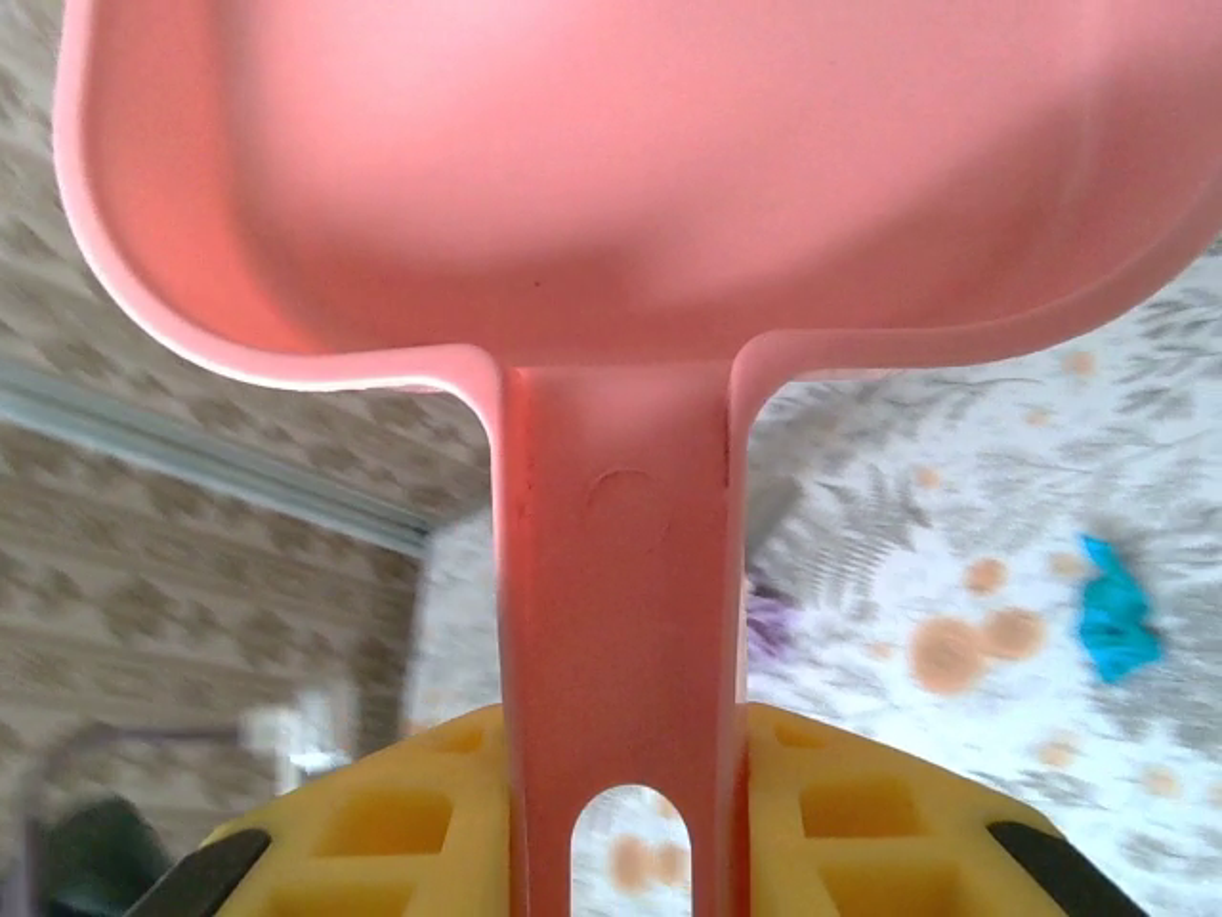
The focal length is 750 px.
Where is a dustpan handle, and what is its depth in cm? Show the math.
Location: (617, 482)
Opposite edges: (501, 643), (740, 641)
Size in pixels = sqrt((740 - 501)**2 + (643 - 641)**2) = 239 px
True size ~ 2.4 cm
Depth = focal length * true size / size in pixels = 750 * 2.4 / 239 = 7.5 cm
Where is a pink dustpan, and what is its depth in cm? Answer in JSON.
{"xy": [592, 218], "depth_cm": 11.4}
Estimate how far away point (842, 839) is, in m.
0.065
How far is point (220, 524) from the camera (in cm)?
85.9
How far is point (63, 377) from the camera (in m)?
0.747
